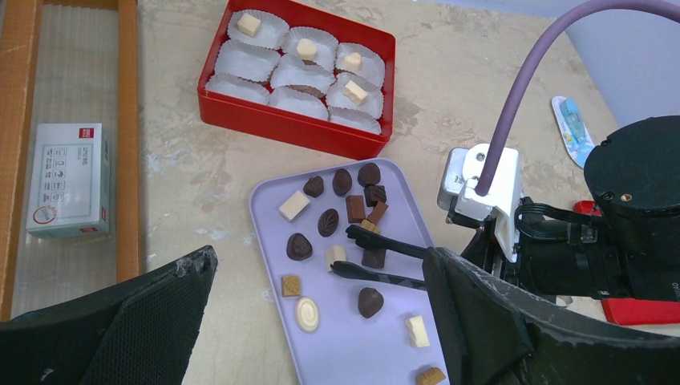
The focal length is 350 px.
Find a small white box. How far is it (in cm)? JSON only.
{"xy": [66, 212], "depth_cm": 31.4}
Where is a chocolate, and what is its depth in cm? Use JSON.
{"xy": [298, 248], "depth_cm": 40.2}
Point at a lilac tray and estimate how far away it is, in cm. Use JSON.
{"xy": [358, 352], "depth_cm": 38.9}
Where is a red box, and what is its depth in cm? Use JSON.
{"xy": [263, 120], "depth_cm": 43.2}
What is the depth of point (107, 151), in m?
0.361
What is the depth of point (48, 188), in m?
0.317
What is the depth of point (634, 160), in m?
0.170
